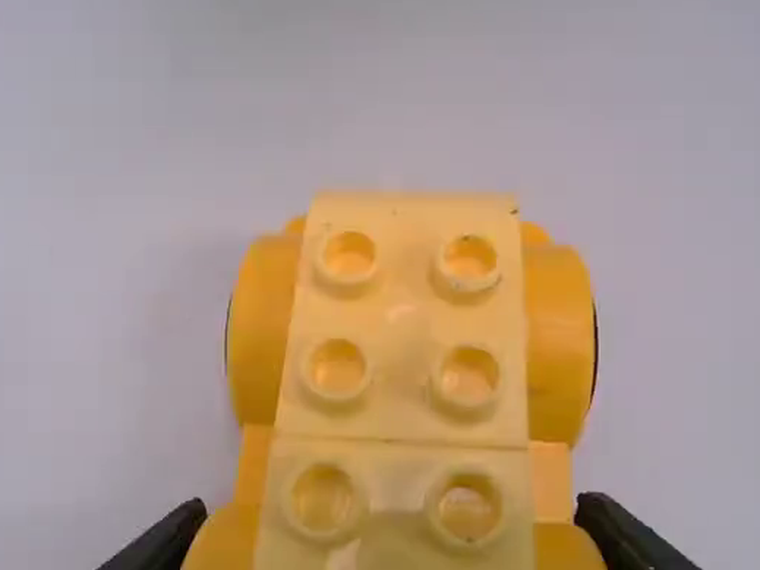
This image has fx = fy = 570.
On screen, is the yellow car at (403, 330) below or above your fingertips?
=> Above.
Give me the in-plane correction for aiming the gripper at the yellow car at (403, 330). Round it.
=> Right: 0cm, up: 4cm.
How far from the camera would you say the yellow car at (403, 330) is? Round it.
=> 8cm.
